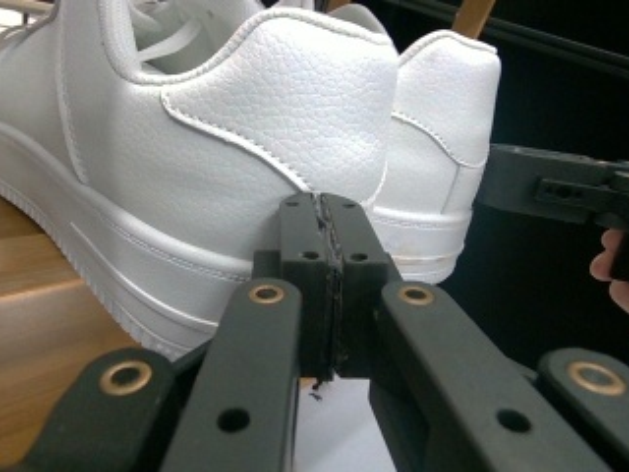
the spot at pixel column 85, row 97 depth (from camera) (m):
0.120
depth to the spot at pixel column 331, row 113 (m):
0.121
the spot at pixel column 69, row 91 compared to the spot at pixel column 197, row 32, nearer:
spot at pixel column 69, row 91
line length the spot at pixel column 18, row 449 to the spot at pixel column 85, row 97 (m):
0.259
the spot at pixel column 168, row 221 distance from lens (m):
0.118
